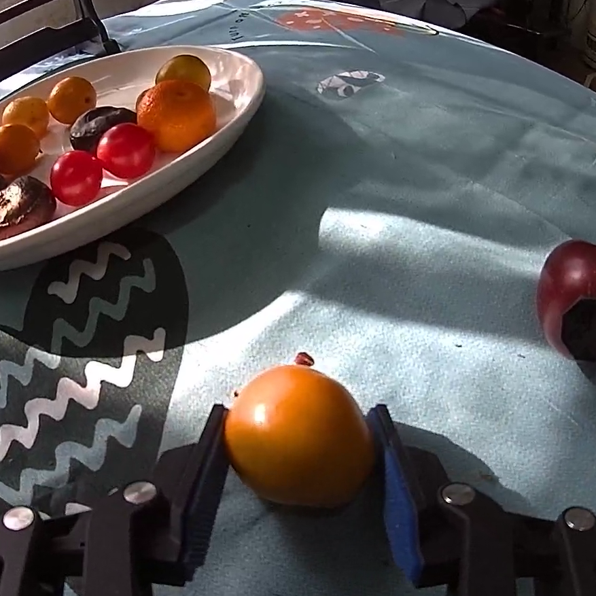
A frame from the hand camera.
As seen in the photo, which lies farther from the camera: the white plate at (118, 77) or the large orange persimmon-like fruit at (299, 442)?
white plate
How far are the white plate at (118, 77) and the red tomato at (126, 148) from each other (inches)? No need to be exact. Number only.
7
Estimate the distance from the camera to the red tomato at (126, 148). Answer in inches. No need to be exact. Number only.
7
